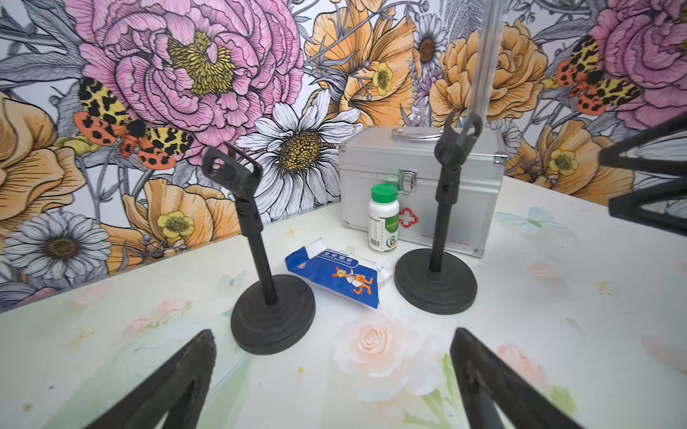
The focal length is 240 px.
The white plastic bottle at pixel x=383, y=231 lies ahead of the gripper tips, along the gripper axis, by 28.3 centimeters.
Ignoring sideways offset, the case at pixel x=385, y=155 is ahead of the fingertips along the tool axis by 33.1 centimeters.
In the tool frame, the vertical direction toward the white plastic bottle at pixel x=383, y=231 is down.
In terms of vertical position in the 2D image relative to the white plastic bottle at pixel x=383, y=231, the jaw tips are further down.
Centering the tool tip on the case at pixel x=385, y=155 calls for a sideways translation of 8.1 centimeters to the right.
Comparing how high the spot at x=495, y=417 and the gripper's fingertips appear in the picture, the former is lower.
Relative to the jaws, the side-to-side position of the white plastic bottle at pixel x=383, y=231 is 7.8 centimeters to the right.
